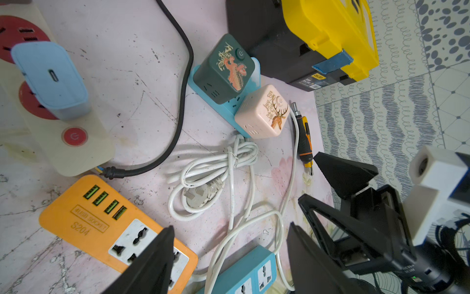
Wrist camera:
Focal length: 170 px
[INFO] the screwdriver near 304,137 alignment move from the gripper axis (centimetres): right: 18.9, down: 9.4
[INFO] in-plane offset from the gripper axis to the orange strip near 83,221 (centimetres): left: 13.2, down: 3.7
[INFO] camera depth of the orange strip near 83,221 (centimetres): 14.7
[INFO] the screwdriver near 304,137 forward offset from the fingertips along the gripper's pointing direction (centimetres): 32.6
